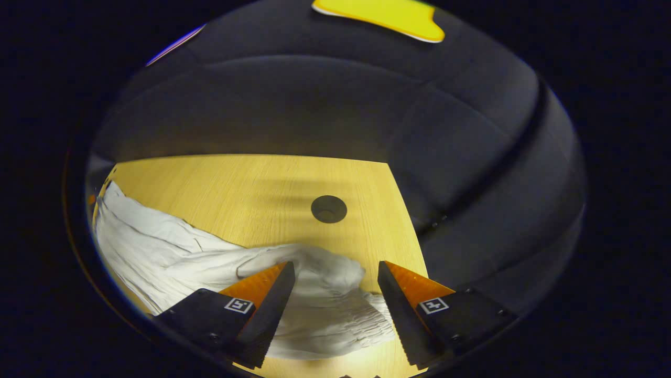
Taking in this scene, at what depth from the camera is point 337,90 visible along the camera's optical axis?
0.782ft

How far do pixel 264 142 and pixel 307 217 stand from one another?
21.3cm

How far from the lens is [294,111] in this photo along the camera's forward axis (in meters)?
0.272

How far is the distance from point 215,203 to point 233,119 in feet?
0.651

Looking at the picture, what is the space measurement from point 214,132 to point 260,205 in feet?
0.820

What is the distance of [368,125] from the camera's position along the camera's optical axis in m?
0.298

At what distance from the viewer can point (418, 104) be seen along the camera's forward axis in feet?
0.837

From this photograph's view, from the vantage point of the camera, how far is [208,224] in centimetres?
21.3

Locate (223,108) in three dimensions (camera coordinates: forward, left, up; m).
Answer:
(0.245, 0.234, 0.197)

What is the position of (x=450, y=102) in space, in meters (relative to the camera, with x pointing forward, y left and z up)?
(0.236, -0.234, 0.211)

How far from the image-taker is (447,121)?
0.269m

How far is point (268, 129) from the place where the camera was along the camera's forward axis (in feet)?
0.984

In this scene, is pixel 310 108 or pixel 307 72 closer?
pixel 307 72

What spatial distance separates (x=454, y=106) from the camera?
0.790 ft

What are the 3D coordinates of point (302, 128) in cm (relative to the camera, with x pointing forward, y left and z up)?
(30.2, 6.6, 14.3)

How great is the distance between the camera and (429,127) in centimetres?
28.6

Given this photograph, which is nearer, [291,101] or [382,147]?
[291,101]

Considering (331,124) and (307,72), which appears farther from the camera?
(331,124)

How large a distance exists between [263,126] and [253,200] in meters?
0.171

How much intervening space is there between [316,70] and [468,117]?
0.335 metres

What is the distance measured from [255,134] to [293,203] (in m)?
0.196
